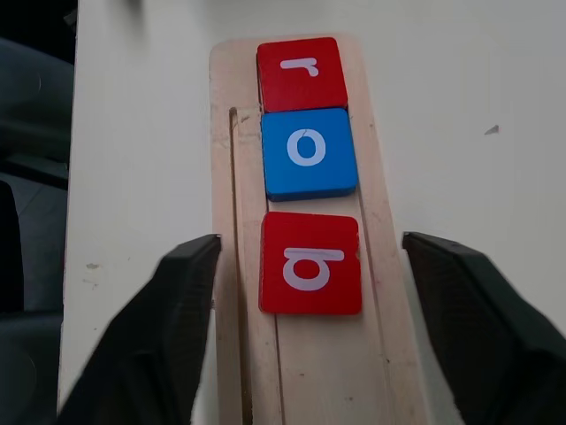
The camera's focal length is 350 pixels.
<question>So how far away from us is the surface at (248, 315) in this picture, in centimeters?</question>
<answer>11.0cm</answer>
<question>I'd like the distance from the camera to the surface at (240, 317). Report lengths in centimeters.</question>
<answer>11.0cm</answer>
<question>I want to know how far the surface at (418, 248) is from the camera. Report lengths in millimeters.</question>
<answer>94mm</answer>
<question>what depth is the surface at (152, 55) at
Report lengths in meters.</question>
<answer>0.160m</answer>
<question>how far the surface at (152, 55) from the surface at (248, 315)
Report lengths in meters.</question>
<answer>0.126m</answer>
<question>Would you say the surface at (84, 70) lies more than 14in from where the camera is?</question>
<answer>no</answer>
